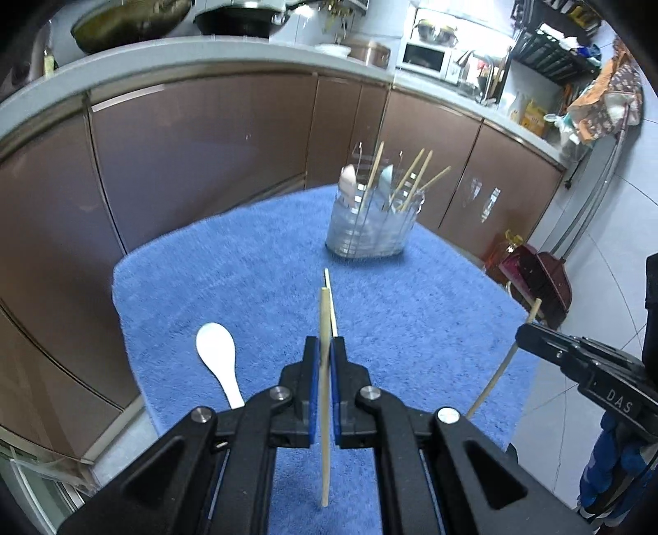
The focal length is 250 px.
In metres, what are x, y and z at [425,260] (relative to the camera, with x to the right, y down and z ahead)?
(0.186, -0.031, 0.446)

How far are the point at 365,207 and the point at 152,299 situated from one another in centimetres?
33.2

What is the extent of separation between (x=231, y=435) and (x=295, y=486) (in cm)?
19.0

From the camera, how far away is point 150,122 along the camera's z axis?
26.1cm

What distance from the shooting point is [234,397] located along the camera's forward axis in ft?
0.742

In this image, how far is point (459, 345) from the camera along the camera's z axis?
32.1 cm

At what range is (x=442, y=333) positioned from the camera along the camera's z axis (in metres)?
0.334

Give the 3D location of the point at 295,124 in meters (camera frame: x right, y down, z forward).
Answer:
(-0.079, -0.395, 0.566)

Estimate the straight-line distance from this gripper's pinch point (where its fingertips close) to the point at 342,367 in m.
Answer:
0.039

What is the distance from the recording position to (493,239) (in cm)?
104.9

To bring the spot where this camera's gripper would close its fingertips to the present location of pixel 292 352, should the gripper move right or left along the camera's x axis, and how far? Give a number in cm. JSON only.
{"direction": "left", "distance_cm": 3.9}

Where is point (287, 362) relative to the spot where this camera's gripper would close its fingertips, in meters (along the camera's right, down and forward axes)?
(-0.043, 0.063, 0.144)

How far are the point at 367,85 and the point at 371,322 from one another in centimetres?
88.4

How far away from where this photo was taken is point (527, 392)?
0.874 feet

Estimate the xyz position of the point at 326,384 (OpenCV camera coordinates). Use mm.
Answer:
(1, 54, 119)

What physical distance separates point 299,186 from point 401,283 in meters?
0.499

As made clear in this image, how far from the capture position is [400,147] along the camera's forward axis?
106.1 centimetres

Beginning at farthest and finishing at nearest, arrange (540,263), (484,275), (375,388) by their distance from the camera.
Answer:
(540,263)
(484,275)
(375,388)

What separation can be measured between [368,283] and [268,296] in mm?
151

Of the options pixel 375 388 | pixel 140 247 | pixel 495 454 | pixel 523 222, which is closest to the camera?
pixel 495 454

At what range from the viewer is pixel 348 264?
404mm

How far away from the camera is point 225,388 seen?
23.1 cm

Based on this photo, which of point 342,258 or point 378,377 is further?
point 342,258

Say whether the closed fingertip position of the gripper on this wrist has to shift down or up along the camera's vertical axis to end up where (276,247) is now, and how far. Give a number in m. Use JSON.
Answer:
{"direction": "up", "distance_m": 0.083}

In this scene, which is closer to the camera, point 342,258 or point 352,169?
point 352,169

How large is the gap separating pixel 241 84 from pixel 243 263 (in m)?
0.350

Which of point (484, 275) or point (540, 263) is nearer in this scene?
point (484, 275)
